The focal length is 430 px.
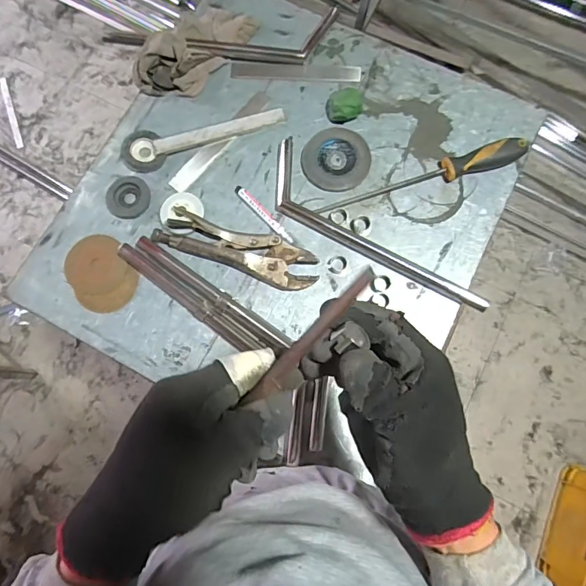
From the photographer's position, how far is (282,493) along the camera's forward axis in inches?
15.32

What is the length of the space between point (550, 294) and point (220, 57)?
1.336 m

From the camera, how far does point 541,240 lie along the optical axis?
1.526 meters

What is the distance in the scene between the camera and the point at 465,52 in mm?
1788

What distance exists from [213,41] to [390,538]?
0.682 metres

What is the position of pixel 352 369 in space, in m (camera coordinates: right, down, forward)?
(0.037, 0.047, 0.265)

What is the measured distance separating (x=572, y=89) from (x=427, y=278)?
169.4cm

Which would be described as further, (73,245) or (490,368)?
(490,368)

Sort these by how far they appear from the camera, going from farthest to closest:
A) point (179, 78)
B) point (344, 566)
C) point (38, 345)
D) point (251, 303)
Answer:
point (38, 345) → point (179, 78) → point (251, 303) → point (344, 566)

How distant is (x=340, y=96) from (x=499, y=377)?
46.60 inches

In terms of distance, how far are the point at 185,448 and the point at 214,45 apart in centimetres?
60.7

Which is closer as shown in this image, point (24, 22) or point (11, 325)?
point (11, 325)

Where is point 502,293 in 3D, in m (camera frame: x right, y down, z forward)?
(0.733, 0.001, 1.515)

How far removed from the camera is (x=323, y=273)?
0.582m

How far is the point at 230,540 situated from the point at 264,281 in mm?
321

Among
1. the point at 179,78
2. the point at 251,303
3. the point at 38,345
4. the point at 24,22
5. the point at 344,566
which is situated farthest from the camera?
the point at 24,22

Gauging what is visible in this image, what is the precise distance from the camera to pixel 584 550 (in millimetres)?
1136

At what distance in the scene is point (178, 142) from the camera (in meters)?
0.623

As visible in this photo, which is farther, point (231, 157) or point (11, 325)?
point (11, 325)

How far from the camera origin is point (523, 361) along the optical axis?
4.711 feet

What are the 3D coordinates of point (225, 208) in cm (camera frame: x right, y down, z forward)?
(-9.5, -11.9, 61.0)

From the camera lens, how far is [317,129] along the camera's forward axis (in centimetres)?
63.8

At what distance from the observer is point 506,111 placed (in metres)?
0.633
